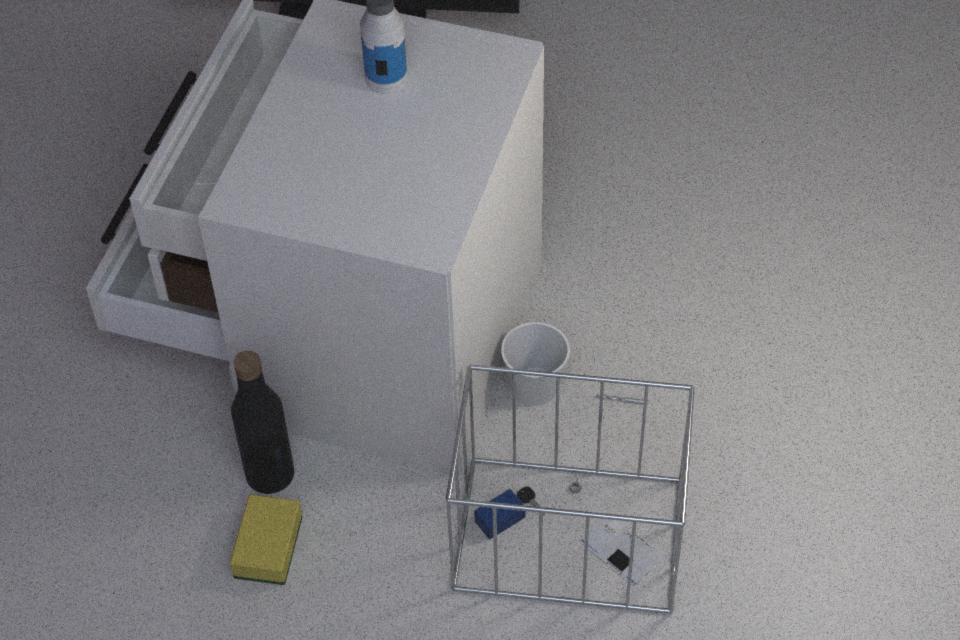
[request] Estimate how far the sponge at column 266, row 539 lies from the surface at column 414, row 168 in the physical scene.
[reply] Roughly 0.47 m.
[request] Say the depth of the cup at column 536, row 355.
[reply] Roughly 2.27 m.
[request] depth of the surface at column 621, row 596
[reply] Roughly 2.09 m.
[request] Estimate the distance between the camera and the card at column 616, row 550.
[reply] Roughly 2.12 m.
[request] does the surface at column 276, row 9 sit closer to the lens than the surface at column 157, row 231 does
Reply YES or NO.
[reply] NO.
[request] Depth estimate for the bottle at column 383, row 47, please.
[reply] Roughly 1.99 m.
[request] distance from camera to the sponge at column 266, row 539?
[reply] Roughly 2.10 m.
